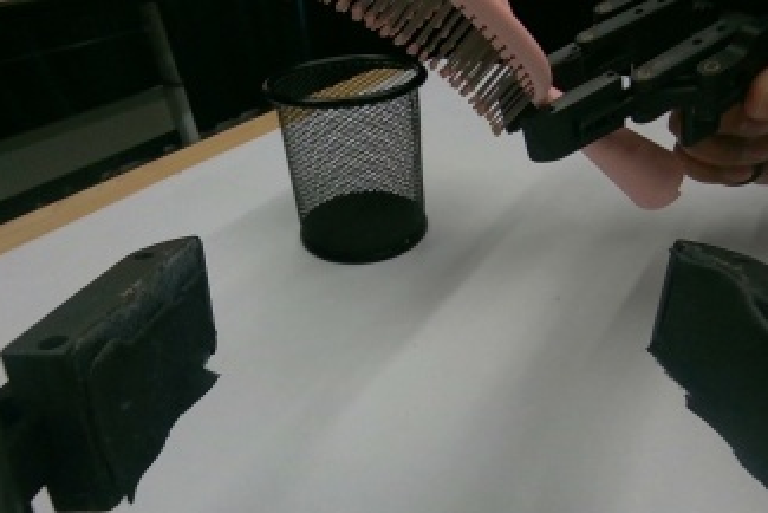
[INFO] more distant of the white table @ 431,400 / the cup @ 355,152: the cup
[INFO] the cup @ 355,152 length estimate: 12.5 cm
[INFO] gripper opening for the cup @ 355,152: 7.7 cm
